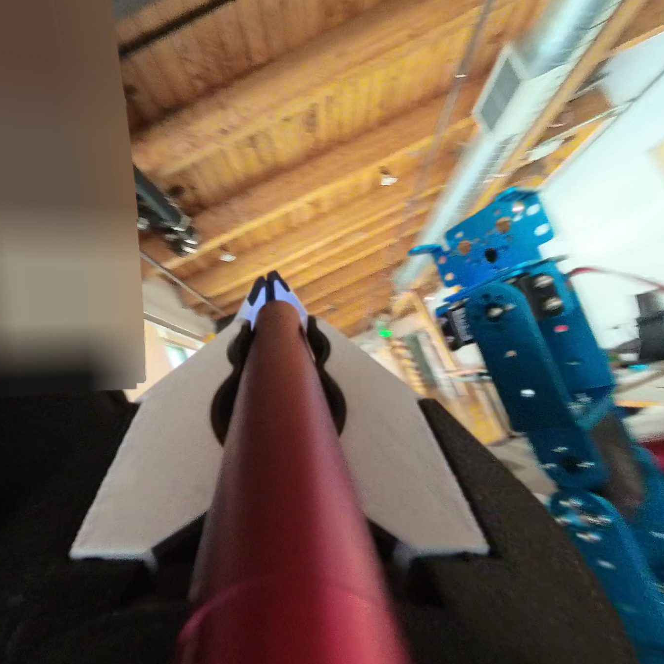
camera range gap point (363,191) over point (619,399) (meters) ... 2.73
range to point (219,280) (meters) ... 4.83
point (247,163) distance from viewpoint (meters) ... 3.40
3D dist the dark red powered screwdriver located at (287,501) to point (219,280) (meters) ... 5.04
